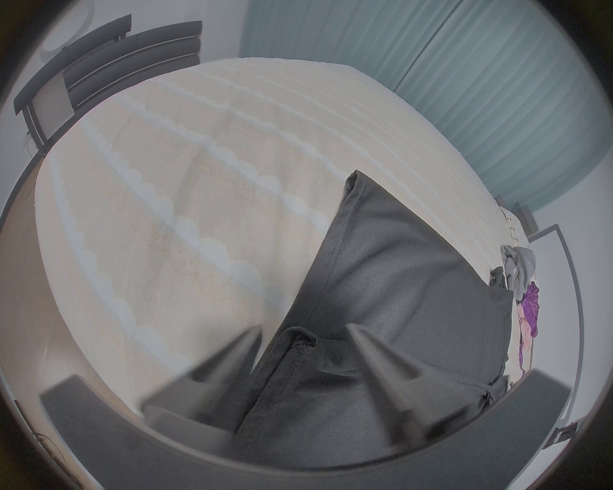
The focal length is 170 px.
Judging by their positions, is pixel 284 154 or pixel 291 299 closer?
pixel 291 299

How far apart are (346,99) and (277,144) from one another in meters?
0.309

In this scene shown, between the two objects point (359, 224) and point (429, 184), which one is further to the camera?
point (429, 184)

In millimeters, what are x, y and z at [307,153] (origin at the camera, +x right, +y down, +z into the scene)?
(1, -106, 178)

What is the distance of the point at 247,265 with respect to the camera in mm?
115

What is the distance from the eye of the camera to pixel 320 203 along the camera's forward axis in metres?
0.156

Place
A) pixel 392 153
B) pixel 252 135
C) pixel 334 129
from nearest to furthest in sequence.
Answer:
pixel 252 135
pixel 334 129
pixel 392 153

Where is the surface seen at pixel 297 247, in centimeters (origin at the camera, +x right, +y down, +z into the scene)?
(-0.7, 0.2, 13.3)

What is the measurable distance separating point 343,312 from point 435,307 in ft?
0.419

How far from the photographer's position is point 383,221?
0.544ft

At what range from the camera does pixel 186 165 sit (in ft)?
0.406

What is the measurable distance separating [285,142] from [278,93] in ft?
0.526

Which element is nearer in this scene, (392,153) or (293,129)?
(293,129)

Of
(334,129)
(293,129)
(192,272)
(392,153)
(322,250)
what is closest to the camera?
(192,272)

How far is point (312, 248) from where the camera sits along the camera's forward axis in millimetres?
137

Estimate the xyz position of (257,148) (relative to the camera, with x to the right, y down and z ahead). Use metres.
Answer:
(-0.052, -0.103, 0.158)

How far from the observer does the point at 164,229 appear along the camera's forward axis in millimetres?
101

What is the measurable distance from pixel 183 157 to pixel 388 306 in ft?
0.781

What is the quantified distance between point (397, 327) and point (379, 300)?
3.3 cm

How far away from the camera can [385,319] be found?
0.129m

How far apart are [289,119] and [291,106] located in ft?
0.162

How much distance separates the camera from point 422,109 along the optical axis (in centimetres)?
87.0

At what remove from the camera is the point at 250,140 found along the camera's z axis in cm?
15.9
